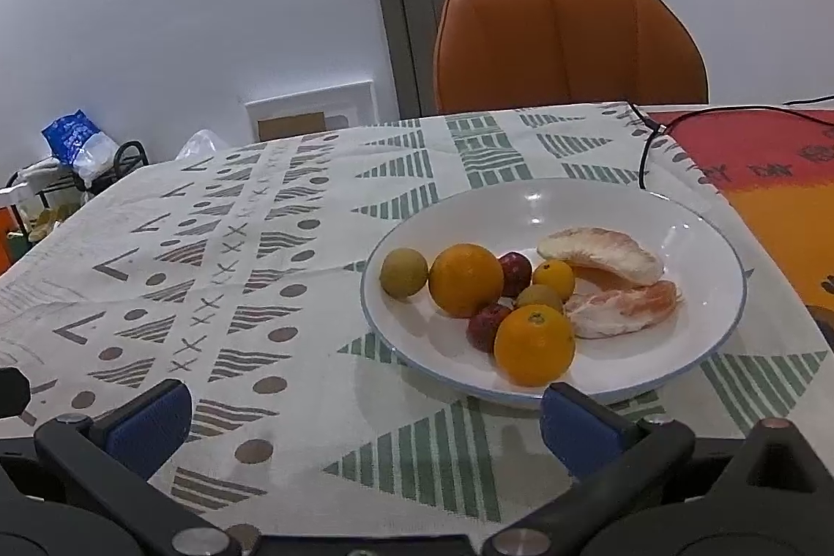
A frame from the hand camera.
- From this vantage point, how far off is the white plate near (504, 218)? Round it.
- Approximately 0.35 m
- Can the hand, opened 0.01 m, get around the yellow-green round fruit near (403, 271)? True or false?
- False
